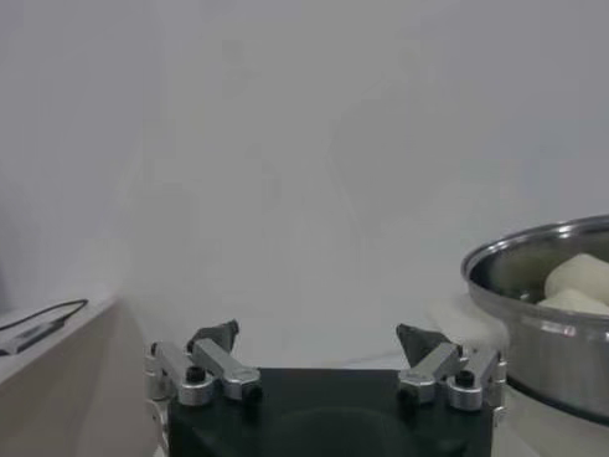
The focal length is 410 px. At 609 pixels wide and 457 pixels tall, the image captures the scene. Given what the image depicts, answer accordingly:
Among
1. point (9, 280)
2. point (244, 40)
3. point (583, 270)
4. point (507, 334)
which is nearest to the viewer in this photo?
point (507, 334)

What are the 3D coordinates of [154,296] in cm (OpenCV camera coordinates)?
(-26.0, 11.7, 70.3)

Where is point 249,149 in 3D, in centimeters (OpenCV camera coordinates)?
(-8.9, -12.8, 66.3)

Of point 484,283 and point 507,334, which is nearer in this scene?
point 507,334

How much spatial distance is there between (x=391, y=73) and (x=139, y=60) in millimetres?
402

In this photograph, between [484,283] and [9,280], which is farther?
[9,280]

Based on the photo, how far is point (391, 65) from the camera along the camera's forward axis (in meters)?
0.640

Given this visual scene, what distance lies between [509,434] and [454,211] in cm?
38.8

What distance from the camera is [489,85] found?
63.9 centimetres

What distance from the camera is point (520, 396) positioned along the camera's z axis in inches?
12.19

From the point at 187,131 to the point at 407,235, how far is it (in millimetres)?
397

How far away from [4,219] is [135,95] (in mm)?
317

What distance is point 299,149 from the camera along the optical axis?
66.0 cm

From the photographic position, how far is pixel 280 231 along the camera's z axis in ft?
2.228

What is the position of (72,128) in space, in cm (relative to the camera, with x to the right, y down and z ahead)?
(-38.3, -16.5, 66.9)

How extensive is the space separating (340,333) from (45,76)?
64.8 cm

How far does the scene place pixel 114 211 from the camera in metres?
0.684

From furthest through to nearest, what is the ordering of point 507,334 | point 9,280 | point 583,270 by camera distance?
point 9,280 → point 583,270 → point 507,334

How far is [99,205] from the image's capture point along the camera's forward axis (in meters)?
0.684

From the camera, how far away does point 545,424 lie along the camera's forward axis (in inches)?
11.73

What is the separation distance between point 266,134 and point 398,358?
0.428 meters

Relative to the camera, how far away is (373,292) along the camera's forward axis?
689 millimetres

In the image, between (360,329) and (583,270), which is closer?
(583,270)
